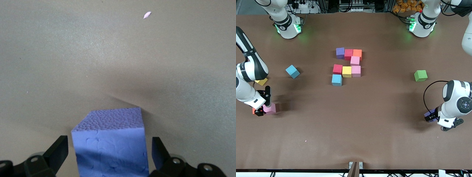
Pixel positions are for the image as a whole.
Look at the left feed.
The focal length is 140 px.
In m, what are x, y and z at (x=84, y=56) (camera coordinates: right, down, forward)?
(-0.040, -0.038, 0.163)

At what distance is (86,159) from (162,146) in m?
0.07

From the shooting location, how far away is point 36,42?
0.538ft

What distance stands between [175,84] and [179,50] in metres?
0.04

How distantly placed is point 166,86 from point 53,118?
0.14m

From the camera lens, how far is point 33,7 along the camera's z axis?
0.16 meters

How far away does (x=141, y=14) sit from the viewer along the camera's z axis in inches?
5.93

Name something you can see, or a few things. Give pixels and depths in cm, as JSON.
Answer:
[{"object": "block", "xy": [111, 144], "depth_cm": 11.4}]

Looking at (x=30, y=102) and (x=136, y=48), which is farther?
(x=30, y=102)

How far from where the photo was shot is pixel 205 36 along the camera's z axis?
0.489 ft

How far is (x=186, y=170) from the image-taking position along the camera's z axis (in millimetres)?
100

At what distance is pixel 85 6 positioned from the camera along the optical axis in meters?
0.15

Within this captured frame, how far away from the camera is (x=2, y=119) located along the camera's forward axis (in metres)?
0.18

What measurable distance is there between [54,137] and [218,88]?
20.5 centimetres

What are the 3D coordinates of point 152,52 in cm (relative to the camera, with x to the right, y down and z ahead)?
(3.6, -4.1, 15.6)

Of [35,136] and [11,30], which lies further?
[35,136]

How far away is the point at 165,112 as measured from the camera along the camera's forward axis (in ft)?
0.54

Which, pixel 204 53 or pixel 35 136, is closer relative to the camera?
pixel 204 53
